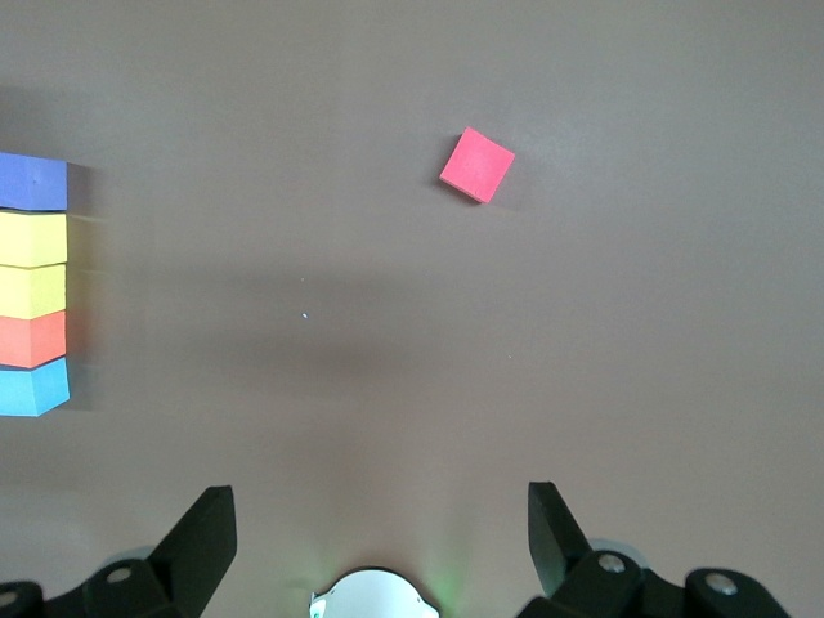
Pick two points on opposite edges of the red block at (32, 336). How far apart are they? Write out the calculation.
True size ≈ 5.9 cm
Edges: (32, 319), (32, 367)
Size in the image = 367 - 319 = 48 px
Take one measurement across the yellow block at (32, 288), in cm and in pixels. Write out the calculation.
True size ≈ 5.9 cm
Edges: (32, 269), (32, 318)
Size in the image = 318 - 269 = 49 px
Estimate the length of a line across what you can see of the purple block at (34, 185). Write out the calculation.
True size ≈ 5.9 cm
Edges: (34, 157), (34, 210)
Size in the image = 210 - 157 = 53 px
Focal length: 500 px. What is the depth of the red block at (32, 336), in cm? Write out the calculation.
Distance from the camera = focal length × true size / size in the image = 500 × 5.9 / 48 = 61.5 cm
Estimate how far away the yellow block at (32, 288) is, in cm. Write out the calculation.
Distance from the camera = focal length × true size / size in the image = 500 × 5.9 / 49 = 60.2 cm
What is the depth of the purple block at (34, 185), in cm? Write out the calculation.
Distance from the camera = focal length × true size / size in the image = 500 × 5.9 / 53 = 55.7 cm
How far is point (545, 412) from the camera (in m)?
0.660
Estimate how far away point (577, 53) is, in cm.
56.2
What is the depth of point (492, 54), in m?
0.566
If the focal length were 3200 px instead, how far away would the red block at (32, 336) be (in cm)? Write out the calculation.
Distance from the camera = focal length × true size / size in the image = 3200 × 5.9 / 48 = 393.3 cm
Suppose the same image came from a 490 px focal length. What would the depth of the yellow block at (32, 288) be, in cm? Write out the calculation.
Distance from the camera = focal length × true size / size in the image = 490 × 5.9 / 49 = 59.0 cm
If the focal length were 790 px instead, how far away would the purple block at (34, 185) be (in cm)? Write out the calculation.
Distance from the camera = focal length × true size / size in the image = 790 × 5.9 / 53 = 87.9 cm
